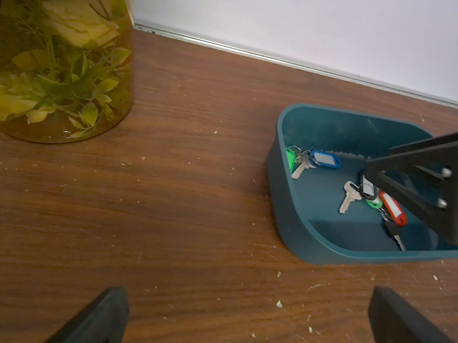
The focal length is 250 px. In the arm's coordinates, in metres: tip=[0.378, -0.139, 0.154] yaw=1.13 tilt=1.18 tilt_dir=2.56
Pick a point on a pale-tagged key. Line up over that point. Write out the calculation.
Pale-tagged key: pixel (351, 189)
Spot straight below the gripper: (187, 333)
Offset right in the image ~ 0.190 m
Offset up in the image ~ 0.150 m
Image right, in the arm's axes = (cos(yaw), sin(yaw)) = (cos(1.13), sin(1.13)) = (0.427, 0.904)
Image up, in the arm's axes = (-sin(yaw), cos(yaw)) = (-0.904, 0.427)
Move = offset right * image right + offset up * image up = 0.190 * (0.427, 0.904) + 0.150 * (-0.904, 0.427) = (-0.054, 0.236) m
Target = tip + move = (0.378, -0.139) + (-0.054, 0.236) = (0.324, 0.097) m
Distance to move = sqrt((-0.054)**2 + 0.236**2) = 0.242 m
Already lined up (within 0.02 m)? 0.242 >= 0.02, so no
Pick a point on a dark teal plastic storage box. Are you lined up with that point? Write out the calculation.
Dark teal plastic storage box: pixel (308, 131)
Spot straight below the gripper: (187, 333)
Offset right in the image ~ 0.125 m
Offset up in the image ~ 0.205 m
Image right, in the arm's axes = (cos(yaw), sin(yaw)) = (cos(1.13), sin(1.13)) = (0.427, 0.904)
Image up, in the arm's axes = (-sin(yaw), cos(yaw)) = (-0.904, 0.427)
Move = offset right * image right + offset up * image up = 0.125 * (0.427, 0.904) + 0.205 * (-0.904, 0.427) = (-0.132, 0.201) m
Target = tip + move = (0.378, -0.139) + (-0.132, 0.201) = (0.246, 0.062) m
Distance to move = sqrt((-0.132)**2 + 0.201**2) = 0.240 m
Lined up (within 0.02 m)? 0.240 >= 0.02, so no
